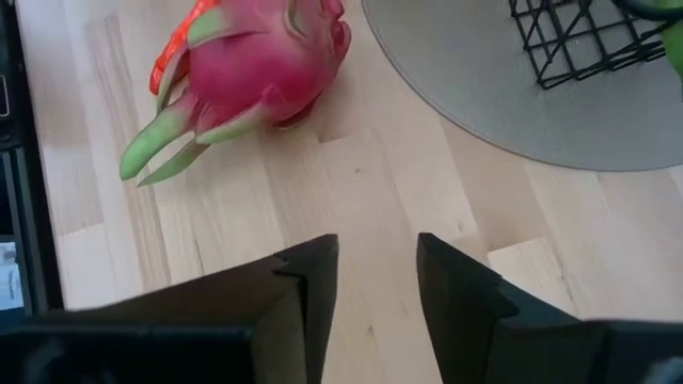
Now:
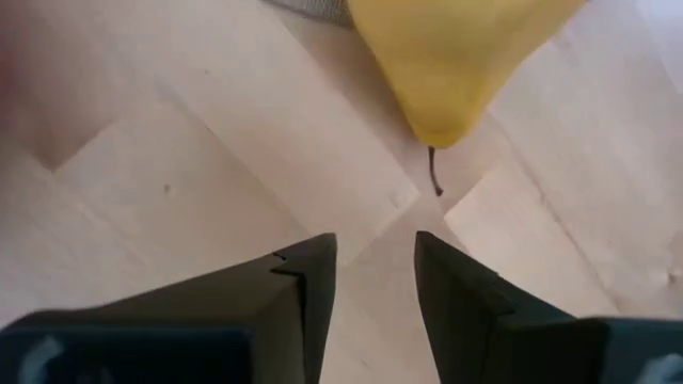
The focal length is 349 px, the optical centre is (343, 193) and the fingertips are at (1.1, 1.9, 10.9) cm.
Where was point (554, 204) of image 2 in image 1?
[570, 285]
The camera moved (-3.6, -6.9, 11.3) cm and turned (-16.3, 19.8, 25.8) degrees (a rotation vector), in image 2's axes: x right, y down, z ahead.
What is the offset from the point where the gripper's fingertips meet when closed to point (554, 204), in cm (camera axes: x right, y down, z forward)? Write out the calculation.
Match in image 1: (570, 285)
Lens distortion: small
Without the rotation = (570, 285) rotated by (16.3, -19.8, -25.8) degrees = (422, 113)
Parallax in x = 422 − 554 = -132 px
Pixels from centre = 422 − 343 = 79 px
Depth = (focal length × move right − pixels from centre × move ahead) ÷ parallax = (349 × (-3.6) − 79 × 11.3) ÷ (-132) = (-1256.4 − 892.7) ÷ (-132) = -2149.1 ÷ (-132) = 16.3 cm
Right of the camera = (x − centre x) × depth ÷ focal length = (554 − 343) × 16.3 ÷ 349 = 9.9 cm
Down from the camera = (y − centre y) × depth ÷ focal length = (204 − 193) × 16.3 ÷ 349 = 0.5 cm
Offset = (right, down, depth) − fingertips = (9.9, 0.5, 16.3) − (1.1, 1.9, 10.9) = (8.8, -1.4, 5.4) cm
Between the fingers? no
